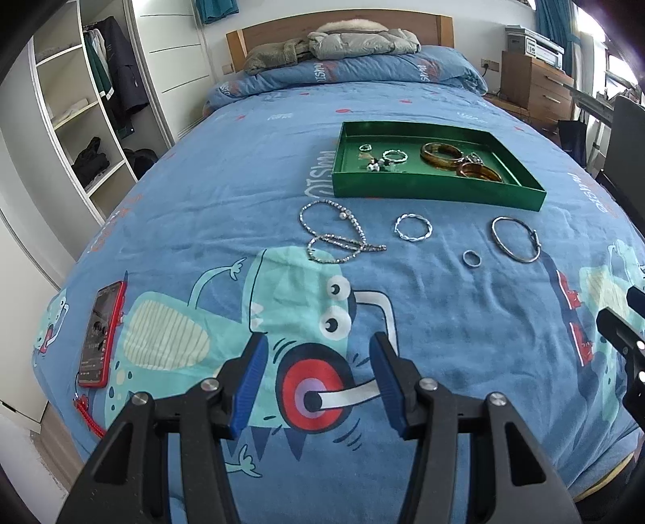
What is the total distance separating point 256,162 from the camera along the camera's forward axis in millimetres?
405

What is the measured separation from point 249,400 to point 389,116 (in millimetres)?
642

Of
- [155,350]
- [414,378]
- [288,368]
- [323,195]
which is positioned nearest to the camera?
[414,378]

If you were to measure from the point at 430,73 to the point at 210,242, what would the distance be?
1367 mm

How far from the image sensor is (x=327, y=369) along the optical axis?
0.18 metres

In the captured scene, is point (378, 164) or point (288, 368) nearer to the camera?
point (288, 368)

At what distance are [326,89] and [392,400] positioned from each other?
3.751 feet

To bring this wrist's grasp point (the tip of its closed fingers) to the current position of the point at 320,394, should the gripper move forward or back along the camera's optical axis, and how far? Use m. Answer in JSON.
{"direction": "forward", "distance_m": 0.039}

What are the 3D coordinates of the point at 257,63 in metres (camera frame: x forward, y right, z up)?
(0.915, -0.322, 1.084)

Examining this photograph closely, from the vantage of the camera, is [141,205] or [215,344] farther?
[141,205]

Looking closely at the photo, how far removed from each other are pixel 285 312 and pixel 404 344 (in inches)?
4.09

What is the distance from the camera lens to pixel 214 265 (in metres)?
0.26

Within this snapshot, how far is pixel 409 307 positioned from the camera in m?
0.20

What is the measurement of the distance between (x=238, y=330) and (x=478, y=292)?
22.1cm

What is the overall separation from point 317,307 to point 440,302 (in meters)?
0.11

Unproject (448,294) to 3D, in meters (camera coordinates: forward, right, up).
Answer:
(0.197, 0.114, -0.020)

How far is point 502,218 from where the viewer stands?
234mm

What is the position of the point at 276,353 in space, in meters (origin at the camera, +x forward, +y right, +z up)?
(0.193, -0.035, -0.067)

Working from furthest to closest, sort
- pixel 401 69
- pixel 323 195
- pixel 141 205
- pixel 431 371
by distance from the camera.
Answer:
pixel 401 69
pixel 141 205
pixel 323 195
pixel 431 371

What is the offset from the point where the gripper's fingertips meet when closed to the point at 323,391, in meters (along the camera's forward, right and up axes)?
(0.040, 0.004, -0.055)

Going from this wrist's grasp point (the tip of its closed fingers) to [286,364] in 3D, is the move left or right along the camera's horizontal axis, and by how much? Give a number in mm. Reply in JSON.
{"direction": "left", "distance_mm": 26}

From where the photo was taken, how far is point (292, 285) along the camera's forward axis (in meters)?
0.23

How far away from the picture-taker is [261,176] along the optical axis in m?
0.36

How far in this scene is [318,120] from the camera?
1.717ft

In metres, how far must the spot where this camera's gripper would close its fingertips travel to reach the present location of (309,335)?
0.07

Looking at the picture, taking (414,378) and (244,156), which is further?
(244,156)

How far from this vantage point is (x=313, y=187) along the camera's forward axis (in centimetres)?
31.5
